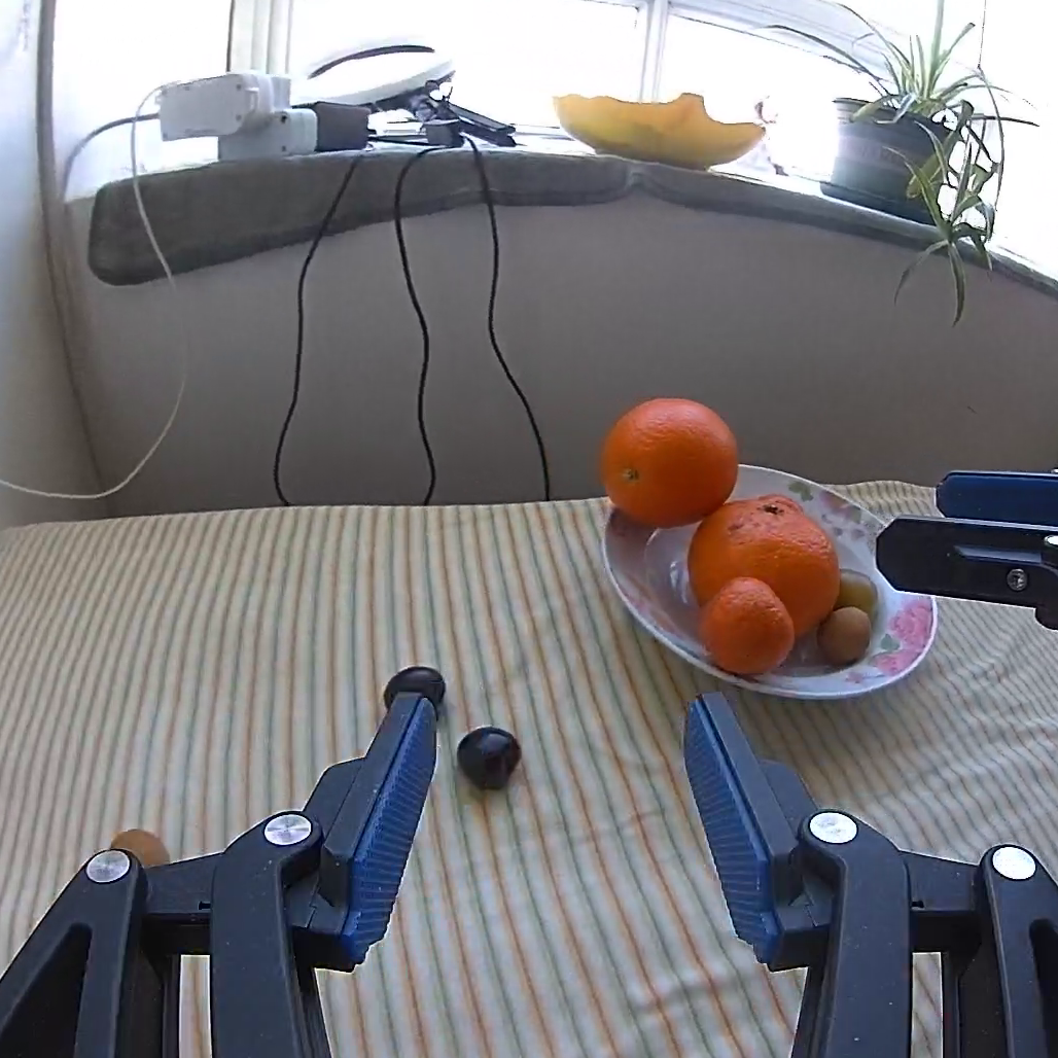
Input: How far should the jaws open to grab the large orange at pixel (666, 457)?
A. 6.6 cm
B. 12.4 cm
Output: A.
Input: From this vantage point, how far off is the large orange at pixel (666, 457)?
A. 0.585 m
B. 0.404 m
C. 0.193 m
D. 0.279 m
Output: D.
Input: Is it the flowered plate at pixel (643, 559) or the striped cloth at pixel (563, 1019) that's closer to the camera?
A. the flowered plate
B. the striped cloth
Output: B.
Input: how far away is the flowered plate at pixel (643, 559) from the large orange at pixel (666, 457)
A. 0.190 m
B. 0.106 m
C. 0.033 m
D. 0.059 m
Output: D.
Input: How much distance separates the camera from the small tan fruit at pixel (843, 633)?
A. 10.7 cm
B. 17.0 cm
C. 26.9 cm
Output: C.
